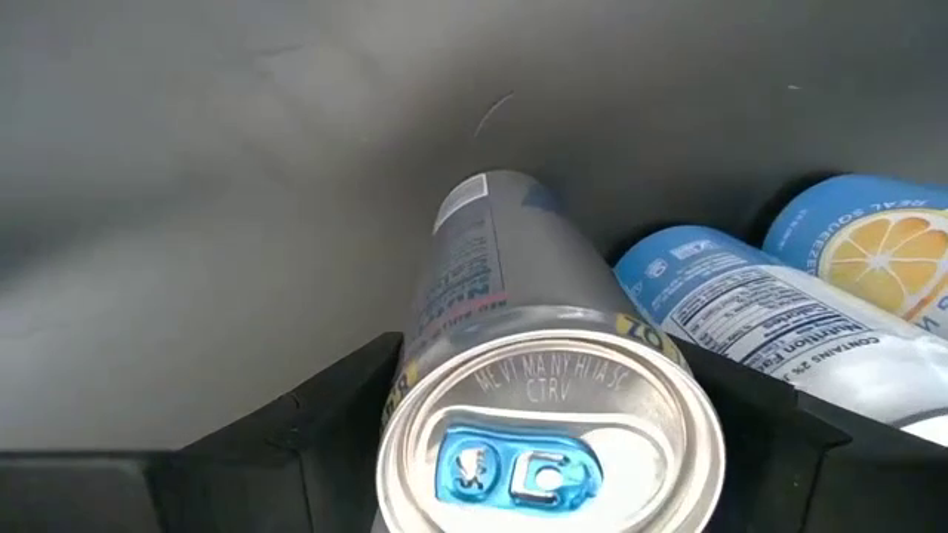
Suppose you drive the end effector forward by 8 centimeters. Would you still come up short of the slim can located at (856, 231)?
Answer: no
Side offset from my fingertips to the slim can located at (856, 231)? Answer in centimetres. Just the number. Positive means right.
Answer: 11.2
Say whether I should move up or down, in my camera's view, to point at the slim can located at (856, 231).
Answer: up
